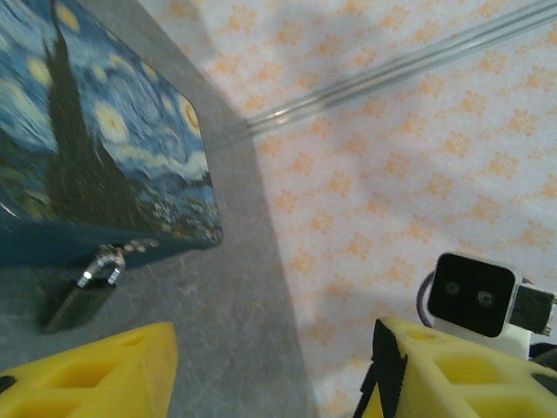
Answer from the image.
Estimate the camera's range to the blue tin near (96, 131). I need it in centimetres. Estimated at 16.3 cm.
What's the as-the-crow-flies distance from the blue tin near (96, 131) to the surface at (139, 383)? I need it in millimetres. About 133 mm, straight-line.
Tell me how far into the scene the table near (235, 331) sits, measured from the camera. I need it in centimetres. Roughly 40.5 cm from the viewpoint.
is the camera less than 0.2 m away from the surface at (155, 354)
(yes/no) Yes
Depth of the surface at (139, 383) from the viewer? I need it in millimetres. Estimated at 68 mm.
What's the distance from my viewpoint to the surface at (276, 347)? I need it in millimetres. Maybe 519 mm.
